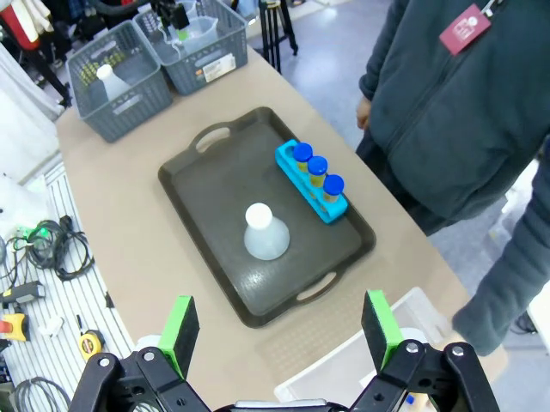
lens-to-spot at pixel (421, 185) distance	575 millimeters
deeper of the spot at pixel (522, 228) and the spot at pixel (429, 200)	the spot at pixel (429, 200)
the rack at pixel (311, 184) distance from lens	552 millimeters
